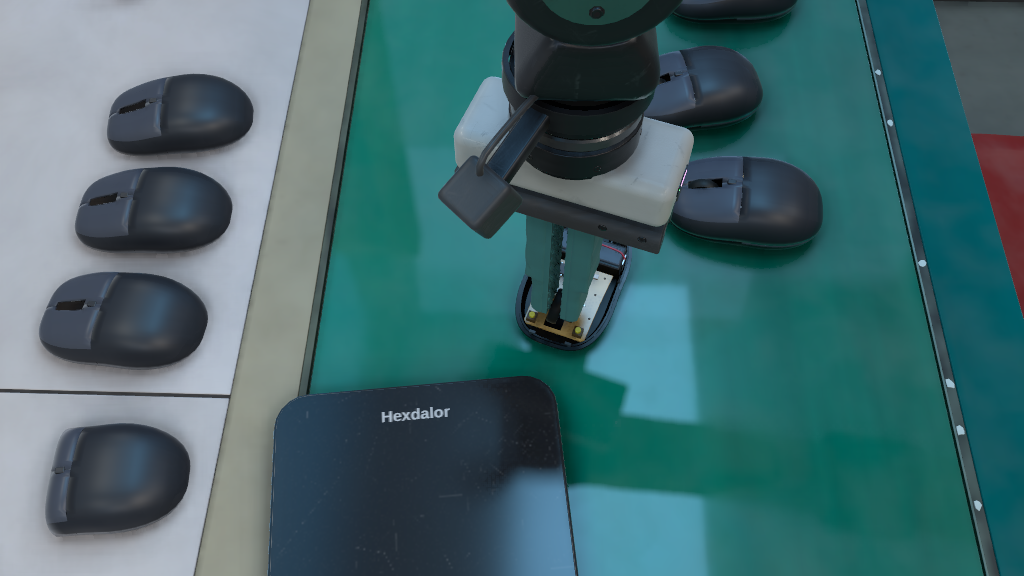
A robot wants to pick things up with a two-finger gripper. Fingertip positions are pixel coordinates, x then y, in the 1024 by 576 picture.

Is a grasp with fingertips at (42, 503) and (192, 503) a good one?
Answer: Yes

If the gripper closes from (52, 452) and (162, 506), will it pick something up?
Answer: No

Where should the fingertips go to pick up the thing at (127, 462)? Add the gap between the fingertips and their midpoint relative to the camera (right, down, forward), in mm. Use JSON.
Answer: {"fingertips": [[44, 482], [198, 476]], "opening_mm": 90, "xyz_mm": [-230, 113, 520]}

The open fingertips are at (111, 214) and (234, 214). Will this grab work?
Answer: No

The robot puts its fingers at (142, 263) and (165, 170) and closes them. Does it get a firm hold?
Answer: Yes

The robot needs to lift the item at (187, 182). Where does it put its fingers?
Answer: [[117, 266], [189, 167]]

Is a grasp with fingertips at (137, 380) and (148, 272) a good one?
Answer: Yes

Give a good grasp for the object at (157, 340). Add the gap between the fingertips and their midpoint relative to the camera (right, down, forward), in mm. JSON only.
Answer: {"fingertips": [[103, 381], [141, 270]], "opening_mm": 81, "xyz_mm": [-251, 23, 570]}

